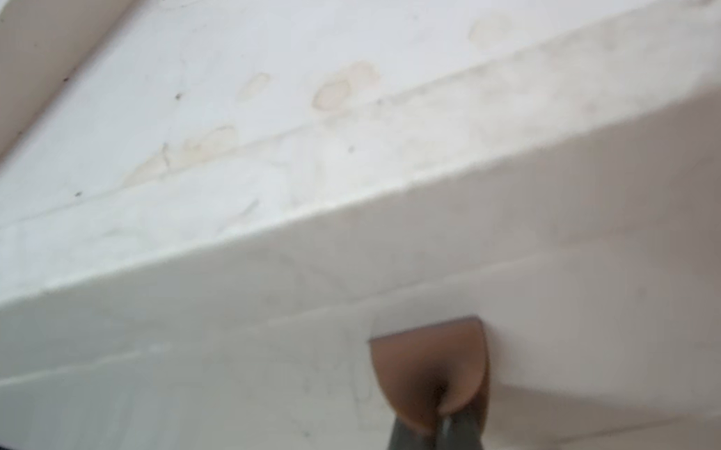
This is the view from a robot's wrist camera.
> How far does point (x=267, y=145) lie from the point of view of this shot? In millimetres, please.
Looks like 76mm.
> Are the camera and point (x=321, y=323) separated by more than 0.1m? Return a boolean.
false
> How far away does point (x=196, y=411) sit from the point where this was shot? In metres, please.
About 0.115m.
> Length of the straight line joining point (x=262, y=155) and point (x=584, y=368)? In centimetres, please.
It's about 7.2cm.
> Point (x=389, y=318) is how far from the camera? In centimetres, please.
I'd say 8.2cm.
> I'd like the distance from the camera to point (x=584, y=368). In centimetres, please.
I'd estimate 9.1cm.
